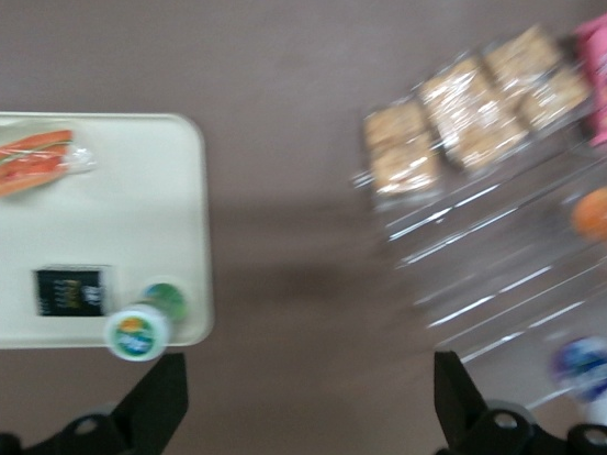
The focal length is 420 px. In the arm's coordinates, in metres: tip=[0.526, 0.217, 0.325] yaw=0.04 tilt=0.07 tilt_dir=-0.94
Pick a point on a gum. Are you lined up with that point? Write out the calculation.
Gum: pixel (139, 331)
Going straight down, the gripper lands at: (322, 204)
Error right in the image ≈ -0.183 m
Error up in the image ≈ -0.107 m
Image right, in the arm's axes = (cos(yaw), sin(yaw)) = (cos(0.04), sin(0.04)) = (0.999, 0.040)
Image up, in the arm's axes = (-sin(yaw), cos(yaw)) = (-0.040, 0.999)
Move = error right × image right + error up × image up = -0.183 × (0.999, 0.040) + (-0.107) × (-0.040, 0.999) = (-0.179, -0.114) m
Target = tip + move = (0.526, 0.217) + (-0.179, -0.114) = (0.347, 0.103) m
Distance to move = √((-0.179)² + (-0.114)²) = 0.212 m
Lined up (within 0.02 m)? 0.212 ≥ 0.02, so no
